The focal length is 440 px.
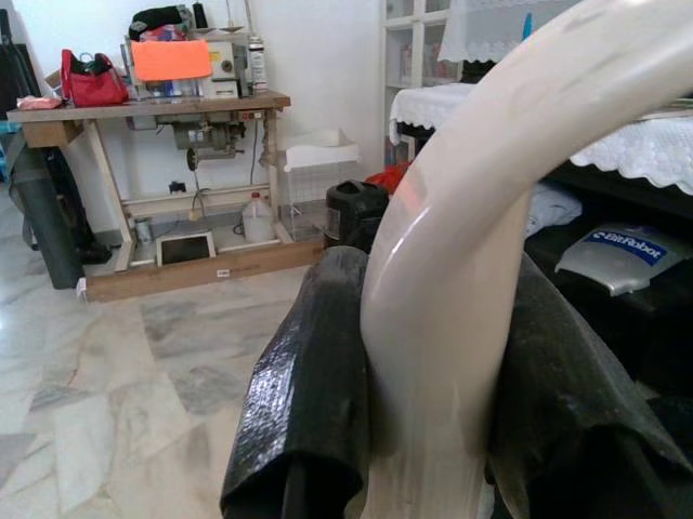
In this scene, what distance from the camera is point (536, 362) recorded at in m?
0.060

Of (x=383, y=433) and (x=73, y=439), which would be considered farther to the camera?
(x=73, y=439)

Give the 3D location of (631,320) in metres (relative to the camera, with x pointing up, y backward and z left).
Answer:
(-0.136, -0.841, -0.542)

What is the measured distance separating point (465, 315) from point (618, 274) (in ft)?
3.115

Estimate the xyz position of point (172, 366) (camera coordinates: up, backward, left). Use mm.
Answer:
(-349, -1313, 532)

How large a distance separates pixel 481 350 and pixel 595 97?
38mm

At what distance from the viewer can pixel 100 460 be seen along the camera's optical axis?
1.024 meters

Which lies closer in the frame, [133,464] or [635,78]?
[635,78]

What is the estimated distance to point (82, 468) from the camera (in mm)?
1008

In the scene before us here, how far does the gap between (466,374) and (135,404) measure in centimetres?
132.8

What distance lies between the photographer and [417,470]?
0.068 m

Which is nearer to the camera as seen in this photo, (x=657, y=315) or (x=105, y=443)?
(x=657, y=315)

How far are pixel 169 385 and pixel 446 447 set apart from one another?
1338mm

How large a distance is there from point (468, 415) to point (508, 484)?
0.034 feet

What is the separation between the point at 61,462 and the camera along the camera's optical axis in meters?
1.023

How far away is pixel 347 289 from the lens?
0.239 ft

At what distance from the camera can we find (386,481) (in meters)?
0.071

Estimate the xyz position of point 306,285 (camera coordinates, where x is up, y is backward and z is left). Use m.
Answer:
(-0.007, -0.082, 0.008)

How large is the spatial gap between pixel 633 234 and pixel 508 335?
1.028m

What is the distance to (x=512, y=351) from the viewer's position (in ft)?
0.214

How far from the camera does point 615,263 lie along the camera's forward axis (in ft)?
2.882

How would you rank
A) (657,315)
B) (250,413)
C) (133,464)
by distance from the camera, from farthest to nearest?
(133,464) → (657,315) → (250,413)

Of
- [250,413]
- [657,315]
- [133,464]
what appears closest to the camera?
[250,413]
